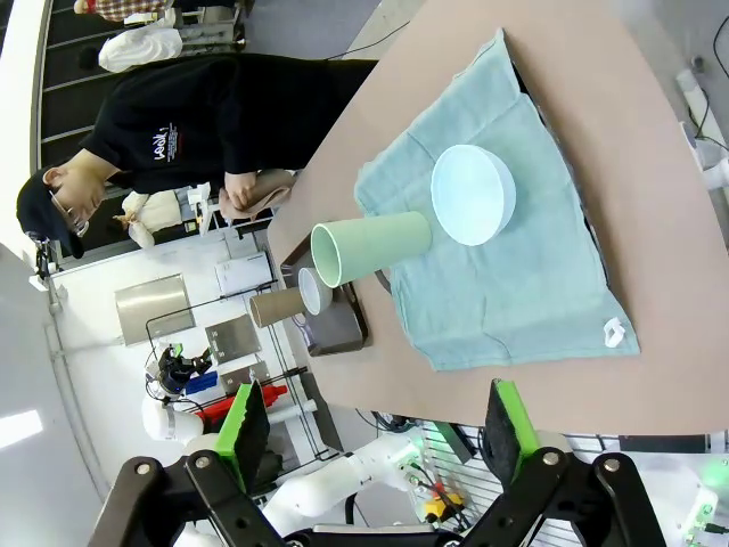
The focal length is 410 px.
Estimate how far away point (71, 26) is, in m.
3.88
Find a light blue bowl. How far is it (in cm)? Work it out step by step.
Pixel: (472, 185)
Endpoints: (473, 146), (473, 245)
Apparent size = 245 − 146 = 99 px
Physical size ≈ 11.1 cm
Depth = focal length × physical size / apparent size = 410 × 11.1 / 99 = 46.0 cm
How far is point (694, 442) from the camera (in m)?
0.42
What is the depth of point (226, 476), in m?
0.09
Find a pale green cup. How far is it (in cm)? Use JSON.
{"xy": [350, 250], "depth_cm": 51.9}
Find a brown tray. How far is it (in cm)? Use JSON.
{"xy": [335, 331], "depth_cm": 101.8}
